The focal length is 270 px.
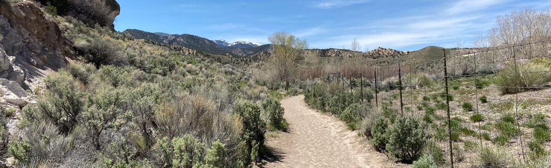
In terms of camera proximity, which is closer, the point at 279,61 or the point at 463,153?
the point at 463,153

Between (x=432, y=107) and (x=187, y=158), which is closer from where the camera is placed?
(x=187, y=158)

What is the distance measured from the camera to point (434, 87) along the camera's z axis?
704 inches

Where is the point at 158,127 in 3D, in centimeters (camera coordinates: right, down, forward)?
(-204, 75, 472)

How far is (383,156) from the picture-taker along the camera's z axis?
6.88 meters

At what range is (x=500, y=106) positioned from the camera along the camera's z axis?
886cm

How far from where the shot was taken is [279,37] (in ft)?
117

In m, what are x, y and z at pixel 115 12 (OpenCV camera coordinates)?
(-16.36, -7.37, 27.77)

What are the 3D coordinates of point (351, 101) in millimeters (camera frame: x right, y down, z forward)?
(3665, 848, 13125)

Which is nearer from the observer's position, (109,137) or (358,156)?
(109,137)

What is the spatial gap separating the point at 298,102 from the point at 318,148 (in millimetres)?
12100

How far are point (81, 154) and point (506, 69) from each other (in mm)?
15905

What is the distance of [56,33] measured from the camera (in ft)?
37.8

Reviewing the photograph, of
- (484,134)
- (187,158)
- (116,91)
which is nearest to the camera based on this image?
(187,158)

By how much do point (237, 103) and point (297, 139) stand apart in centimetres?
262

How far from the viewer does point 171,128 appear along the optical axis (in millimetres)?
4559

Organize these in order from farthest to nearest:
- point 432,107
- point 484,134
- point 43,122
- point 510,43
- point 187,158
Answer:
point 510,43 → point 432,107 → point 484,134 → point 43,122 → point 187,158

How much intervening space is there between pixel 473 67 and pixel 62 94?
30356 mm

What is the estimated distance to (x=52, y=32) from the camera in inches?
434

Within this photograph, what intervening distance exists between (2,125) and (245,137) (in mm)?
3967

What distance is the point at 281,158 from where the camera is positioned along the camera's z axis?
7117 millimetres

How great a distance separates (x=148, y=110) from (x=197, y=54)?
142ft

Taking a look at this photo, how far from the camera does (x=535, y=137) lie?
5.66 metres
